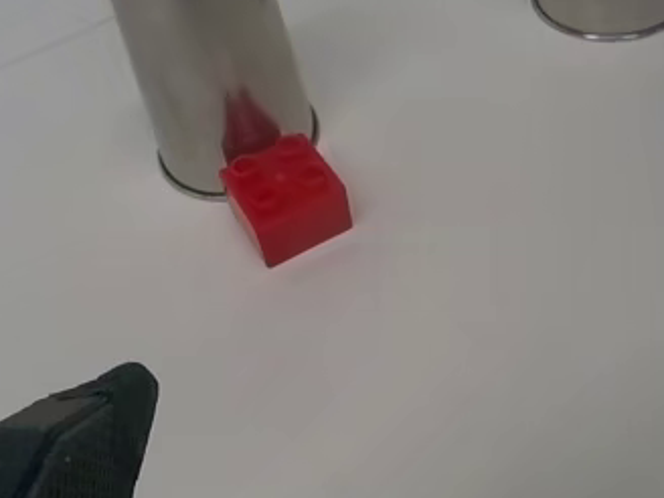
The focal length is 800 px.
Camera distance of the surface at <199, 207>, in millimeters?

278 millimeters

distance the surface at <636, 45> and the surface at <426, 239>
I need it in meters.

0.117 meters

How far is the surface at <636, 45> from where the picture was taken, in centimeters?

29.6 centimeters

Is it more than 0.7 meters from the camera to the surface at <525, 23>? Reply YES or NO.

NO

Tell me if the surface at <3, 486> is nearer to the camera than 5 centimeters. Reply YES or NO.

NO

